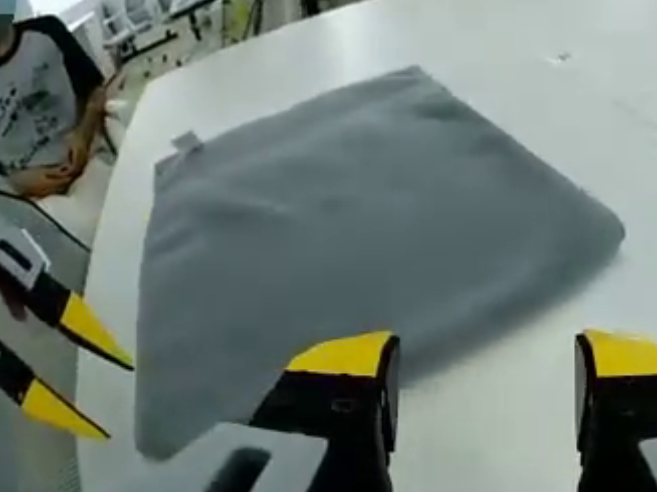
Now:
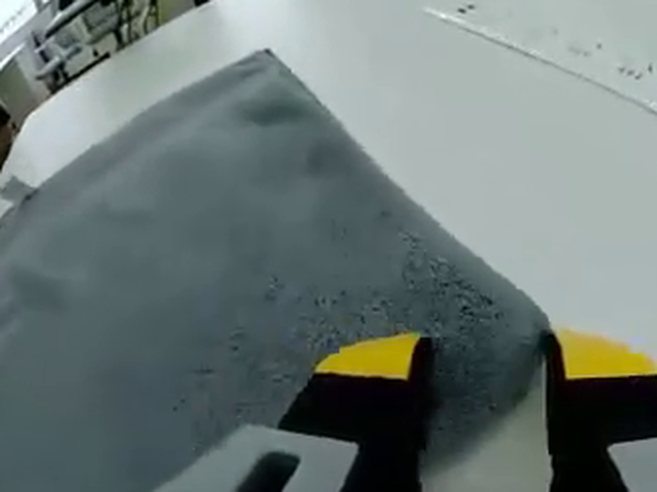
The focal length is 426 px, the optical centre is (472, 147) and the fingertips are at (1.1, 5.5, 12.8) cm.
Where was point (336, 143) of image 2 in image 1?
[500, 141]
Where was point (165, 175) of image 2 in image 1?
[347, 146]
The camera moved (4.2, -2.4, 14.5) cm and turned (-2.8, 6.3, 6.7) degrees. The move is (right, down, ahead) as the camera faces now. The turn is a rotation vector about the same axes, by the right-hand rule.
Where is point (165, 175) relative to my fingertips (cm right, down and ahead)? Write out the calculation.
Match in image 1: (347, 146)
Lens distortion: too large to triangulate
Depth ≈ 23.0 cm
Right of the camera ≈ -20.5 cm
Down from the camera ≈ 1.9 cm
Offset = (right, down, depth) − fingertips = (-20.5, 1.9, 23.0) − (1.1, 5.5, 12.8) = (-21.6, -3.6, 10.2) cm
Between the fingers? no
